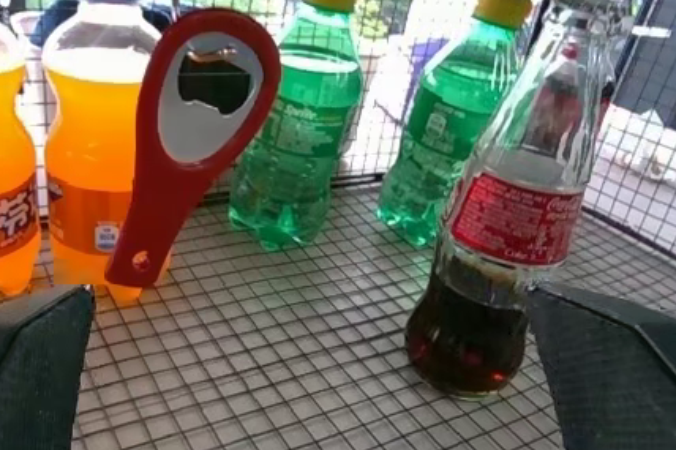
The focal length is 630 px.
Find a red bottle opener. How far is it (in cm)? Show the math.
Position in the image: (187, 141)
Opposite edges: (143, 286), (235, 11)
Apparent size = sqrt((235 - 143)^2 + (286 - 11)^2) = 290 px
True size ≈ 9.7 cm
Distance = focal length * true size / apparent size = 630 * 9.7 / 290 = 21.1 cm
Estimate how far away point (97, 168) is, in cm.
26.9
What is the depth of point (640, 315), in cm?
7.9
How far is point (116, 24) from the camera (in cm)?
26.1
